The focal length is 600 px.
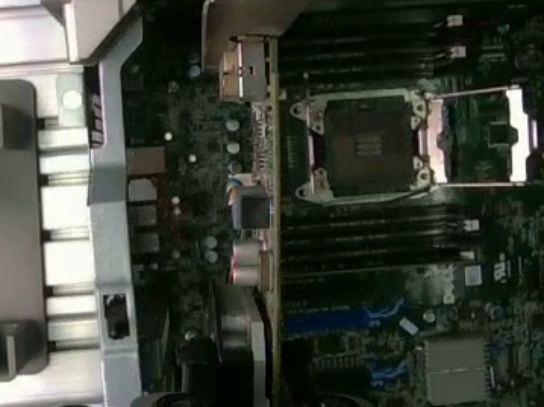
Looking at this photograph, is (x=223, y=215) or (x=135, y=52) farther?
(x=223, y=215)

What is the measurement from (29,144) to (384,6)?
261mm

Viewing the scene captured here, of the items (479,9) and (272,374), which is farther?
(479,9)

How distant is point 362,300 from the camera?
42.3 cm

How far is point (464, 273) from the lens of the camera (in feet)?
1.418

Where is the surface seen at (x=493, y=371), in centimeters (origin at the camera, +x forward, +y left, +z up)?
(43.5, -15.3, -11.7)

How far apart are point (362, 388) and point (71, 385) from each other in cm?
20.7

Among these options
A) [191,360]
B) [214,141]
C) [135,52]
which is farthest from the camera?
[214,141]

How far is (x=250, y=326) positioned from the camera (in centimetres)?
14.2

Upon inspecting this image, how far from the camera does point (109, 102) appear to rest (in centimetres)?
26.4

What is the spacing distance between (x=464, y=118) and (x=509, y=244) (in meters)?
0.094

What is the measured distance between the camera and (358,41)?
0.409 metres

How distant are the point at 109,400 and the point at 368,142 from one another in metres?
0.244

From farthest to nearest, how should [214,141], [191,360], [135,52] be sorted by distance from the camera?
[214,141], [135,52], [191,360]

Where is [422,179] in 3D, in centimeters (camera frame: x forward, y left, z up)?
(41.8, -10.1, 1.7)

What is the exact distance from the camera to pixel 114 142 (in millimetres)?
265

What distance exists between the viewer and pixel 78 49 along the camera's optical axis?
9.83 inches

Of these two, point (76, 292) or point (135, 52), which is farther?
point (76, 292)

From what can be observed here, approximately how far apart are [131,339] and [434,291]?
0.803 ft

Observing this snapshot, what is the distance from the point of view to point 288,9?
0.456 ft

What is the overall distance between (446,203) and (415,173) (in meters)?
0.031

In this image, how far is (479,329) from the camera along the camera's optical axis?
437 millimetres

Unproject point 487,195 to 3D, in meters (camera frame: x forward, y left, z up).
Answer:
(0.431, -0.149, 0.006)
